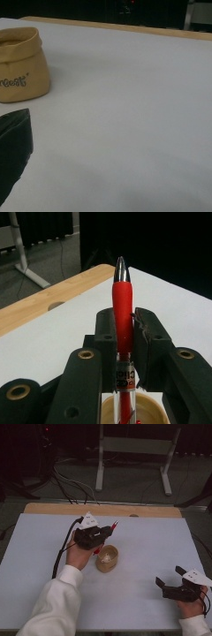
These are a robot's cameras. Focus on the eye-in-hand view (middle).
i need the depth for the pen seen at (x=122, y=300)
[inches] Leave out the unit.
3.7
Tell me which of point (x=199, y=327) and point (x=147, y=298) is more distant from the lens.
point (x=147, y=298)
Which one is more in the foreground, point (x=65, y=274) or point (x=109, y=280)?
point (x=109, y=280)
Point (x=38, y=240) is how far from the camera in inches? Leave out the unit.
92.2
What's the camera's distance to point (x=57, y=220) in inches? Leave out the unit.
95.5
